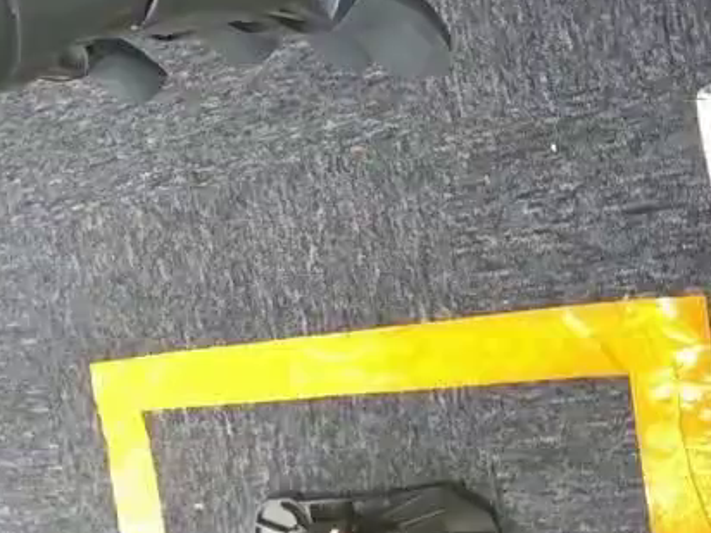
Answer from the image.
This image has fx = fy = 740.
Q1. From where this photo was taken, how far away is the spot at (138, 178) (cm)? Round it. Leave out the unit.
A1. 72

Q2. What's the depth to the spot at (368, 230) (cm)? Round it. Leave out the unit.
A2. 65

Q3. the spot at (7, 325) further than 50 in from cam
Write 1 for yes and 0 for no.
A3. 0

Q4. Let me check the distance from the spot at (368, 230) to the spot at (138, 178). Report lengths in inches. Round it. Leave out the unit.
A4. 10

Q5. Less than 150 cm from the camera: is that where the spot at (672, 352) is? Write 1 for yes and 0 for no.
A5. 1

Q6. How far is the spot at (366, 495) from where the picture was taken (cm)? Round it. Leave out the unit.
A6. 67

